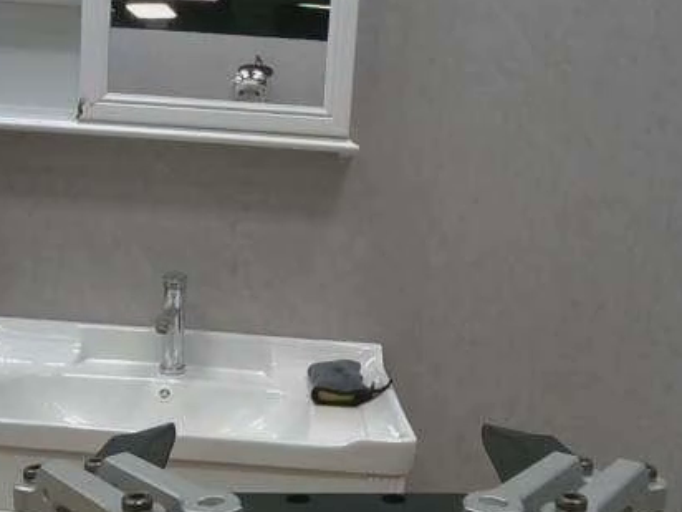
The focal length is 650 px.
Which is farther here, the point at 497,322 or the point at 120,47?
the point at 497,322

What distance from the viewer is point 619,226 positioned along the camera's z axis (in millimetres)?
1314

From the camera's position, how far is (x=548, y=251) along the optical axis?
4.297ft

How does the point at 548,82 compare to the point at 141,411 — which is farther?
the point at 548,82

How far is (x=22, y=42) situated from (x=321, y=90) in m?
0.588

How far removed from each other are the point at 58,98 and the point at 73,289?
1.222 feet

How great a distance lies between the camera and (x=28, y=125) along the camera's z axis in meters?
1.102

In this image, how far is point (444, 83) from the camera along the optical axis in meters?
1.269

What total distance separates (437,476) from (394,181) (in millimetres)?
613

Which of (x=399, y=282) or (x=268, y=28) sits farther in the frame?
(x=399, y=282)

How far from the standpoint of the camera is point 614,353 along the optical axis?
4.377 feet

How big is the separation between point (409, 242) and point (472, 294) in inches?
6.47

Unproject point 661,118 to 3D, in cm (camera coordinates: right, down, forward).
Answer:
(61.9, -26.6, 130.1)

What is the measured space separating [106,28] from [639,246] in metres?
1.088

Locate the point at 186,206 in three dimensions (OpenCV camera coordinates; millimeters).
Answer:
(-305, -97, 1258)

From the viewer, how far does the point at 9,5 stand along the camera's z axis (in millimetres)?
1206

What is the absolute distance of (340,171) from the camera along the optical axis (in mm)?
1271

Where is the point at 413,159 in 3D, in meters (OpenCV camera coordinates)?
(0.138, -0.186, 1.278)

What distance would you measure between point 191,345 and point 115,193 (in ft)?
1.099

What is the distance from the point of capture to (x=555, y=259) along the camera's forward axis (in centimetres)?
131.2

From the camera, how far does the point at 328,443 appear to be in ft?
2.713
